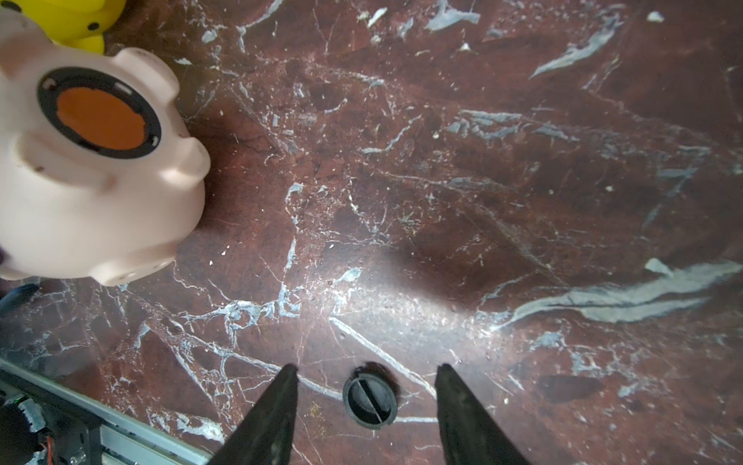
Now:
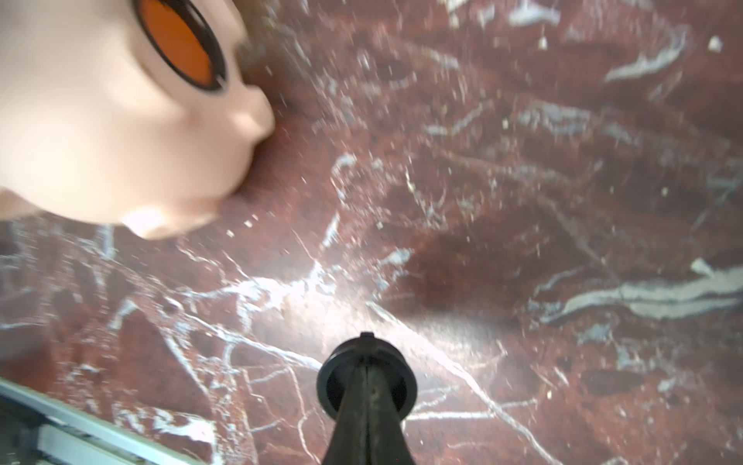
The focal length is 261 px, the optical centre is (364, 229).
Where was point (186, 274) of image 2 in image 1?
[183, 300]
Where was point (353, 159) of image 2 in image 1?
[301, 187]
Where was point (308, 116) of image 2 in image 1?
[258, 150]
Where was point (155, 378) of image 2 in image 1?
[173, 388]
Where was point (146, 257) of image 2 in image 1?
[151, 287]
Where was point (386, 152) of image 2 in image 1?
[328, 177]
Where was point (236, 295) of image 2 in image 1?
[223, 316]
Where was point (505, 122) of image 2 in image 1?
[435, 134]
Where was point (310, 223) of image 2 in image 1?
[272, 249]
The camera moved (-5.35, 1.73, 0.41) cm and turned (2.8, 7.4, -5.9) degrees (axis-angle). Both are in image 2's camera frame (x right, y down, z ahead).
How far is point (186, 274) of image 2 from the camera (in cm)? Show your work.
Same point in image 1: (183, 300)
Lens distortion: small
Corrected for the turn = (183, 300) rotated by (-2.8, -7.4, 5.9) degrees = (117, 299)
Shift in x = 117 - 186 = -69 px
Pixels from centre = 117 - 364 = -247 px
Depth = (focal length × move right - pixels from centre × move ahead) / shift = (261 × (-5.35) - (-247) × 0.41) / (-69) = (-1396.35 - (-101.27)) / (-69) = -1295.08 / (-69) = 18.8 cm
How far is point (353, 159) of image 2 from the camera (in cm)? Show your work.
Same point in image 1: (301, 187)
Lens distortion: small
Corrected for the turn = (301, 187) rotated by (-2.8, -7.4, 5.9) degrees = (269, 190)
Shift in x = 269 - 353 = -84 px
Pixels from centre = 269 - 364 = -95 px
Depth = (focal length × move right - pixels from centre × move ahead) / shift = (261 × (-5.35) - (-95) × 0.41) / (-84) = (-1396.35 - (-38.95)) / (-84) = -1357.4 / (-84) = 16.2 cm
